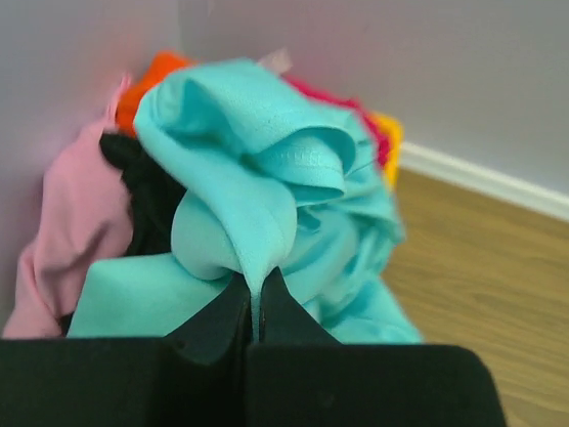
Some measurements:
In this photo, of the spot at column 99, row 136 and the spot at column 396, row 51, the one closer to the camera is the spot at column 99, row 136.
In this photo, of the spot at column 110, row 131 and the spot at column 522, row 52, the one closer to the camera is the spot at column 110, row 131.
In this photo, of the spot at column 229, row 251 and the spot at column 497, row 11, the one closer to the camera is the spot at column 229, row 251.
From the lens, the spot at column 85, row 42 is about 12.8 in away.
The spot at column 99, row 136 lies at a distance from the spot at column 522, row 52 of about 15.5 in.
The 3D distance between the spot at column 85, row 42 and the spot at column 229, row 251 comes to 11.4 in.
